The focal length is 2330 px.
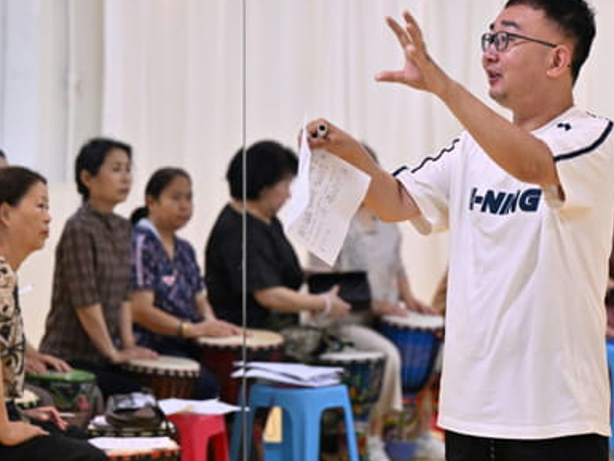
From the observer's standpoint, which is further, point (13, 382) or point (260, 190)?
point (260, 190)

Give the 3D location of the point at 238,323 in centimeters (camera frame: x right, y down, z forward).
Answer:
(-21, 29, 723)

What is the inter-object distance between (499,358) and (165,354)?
10.1ft

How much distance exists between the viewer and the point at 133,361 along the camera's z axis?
730cm

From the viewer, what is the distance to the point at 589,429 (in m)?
4.39

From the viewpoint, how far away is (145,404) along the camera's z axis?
22.0 feet

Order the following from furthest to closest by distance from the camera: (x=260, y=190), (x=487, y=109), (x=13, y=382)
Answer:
(x=260, y=190), (x=13, y=382), (x=487, y=109)

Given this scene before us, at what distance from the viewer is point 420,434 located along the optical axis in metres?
7.31

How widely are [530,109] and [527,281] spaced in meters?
0.37

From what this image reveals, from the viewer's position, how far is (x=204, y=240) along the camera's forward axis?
23.9ft

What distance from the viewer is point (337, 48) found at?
7097 millimetres

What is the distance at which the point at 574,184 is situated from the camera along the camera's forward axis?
4.32 m

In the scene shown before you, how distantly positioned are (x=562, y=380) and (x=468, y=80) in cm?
233

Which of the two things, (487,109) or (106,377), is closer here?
(487,109)

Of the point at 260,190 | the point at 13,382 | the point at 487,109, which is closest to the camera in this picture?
the point at 487,109

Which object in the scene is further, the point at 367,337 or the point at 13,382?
the point at 367,337

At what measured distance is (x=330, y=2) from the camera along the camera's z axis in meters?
7.15

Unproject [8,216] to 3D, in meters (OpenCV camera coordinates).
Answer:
(-0.80, -0.04, 6.24)

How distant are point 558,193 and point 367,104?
106 inches

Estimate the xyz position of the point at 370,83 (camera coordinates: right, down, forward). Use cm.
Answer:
(19, -44, 699)

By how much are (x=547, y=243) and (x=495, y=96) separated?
37 cm

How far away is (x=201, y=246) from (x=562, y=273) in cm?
296

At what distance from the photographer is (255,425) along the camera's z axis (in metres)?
7.09
